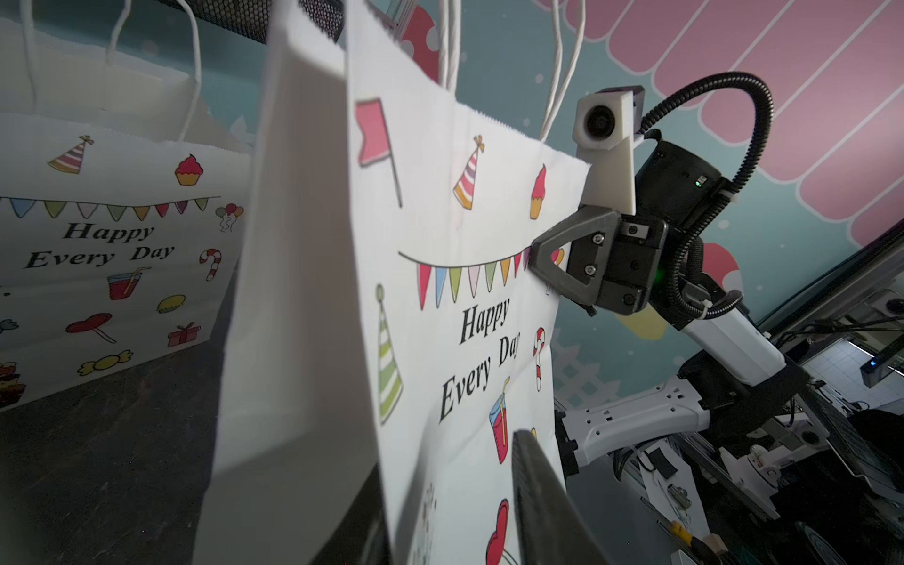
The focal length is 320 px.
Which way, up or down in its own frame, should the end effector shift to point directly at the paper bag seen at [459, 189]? up
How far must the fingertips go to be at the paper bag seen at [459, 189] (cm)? 7.9
